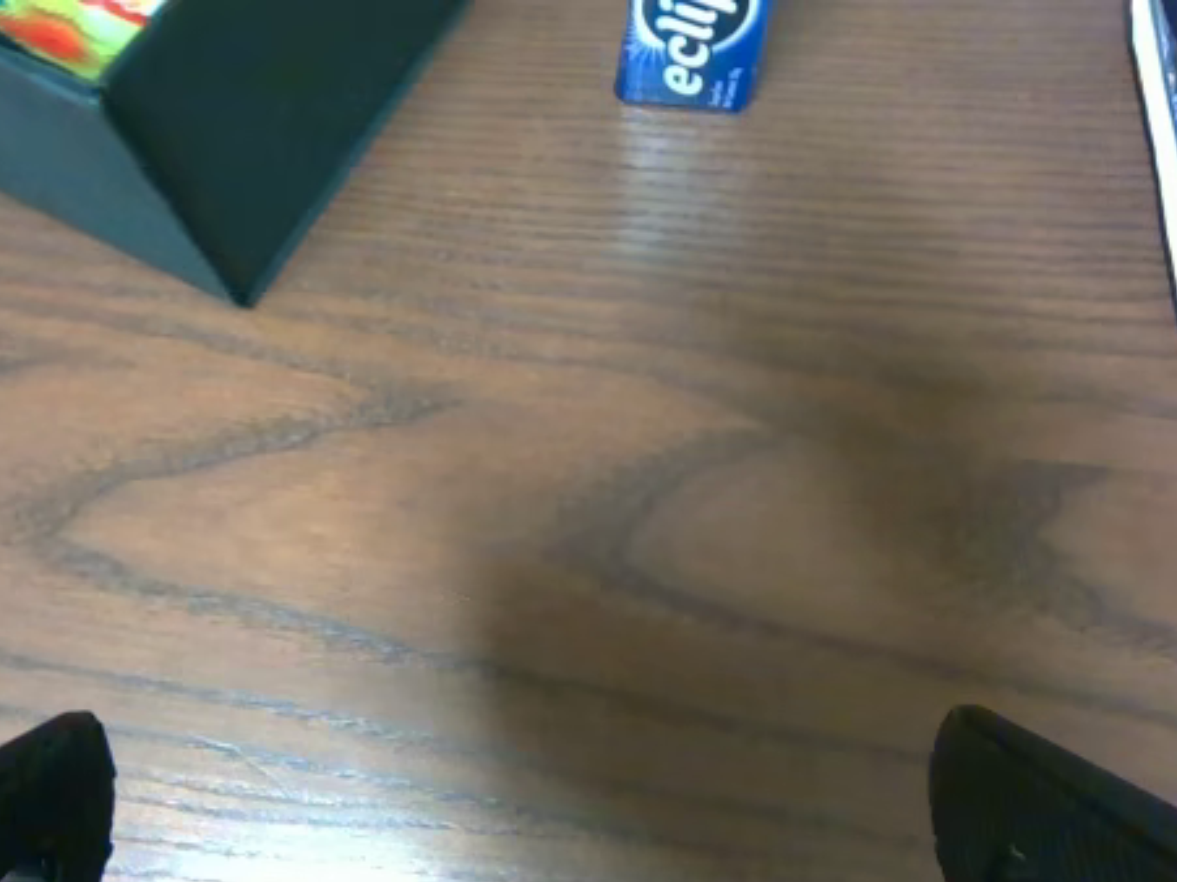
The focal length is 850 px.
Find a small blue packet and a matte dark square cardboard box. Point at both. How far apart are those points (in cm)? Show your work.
Small blue packet: at (692, 43), depth: about 22.4 cm
Matte dark square cardboard box: at (189, 157), depth: about 18.3 cm
Offset across the image: about 12.7 cm
Depth offset = 22.4 - 18.3 = 4.1 cm
Straight-line distance = sqrt(offset across the image^2 + depth offset^2) = sqrt(12.7^2 + 4.1^2) = 13.3 cm
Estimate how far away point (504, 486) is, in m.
0.207
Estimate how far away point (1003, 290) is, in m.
0.217
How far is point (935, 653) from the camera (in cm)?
18.8
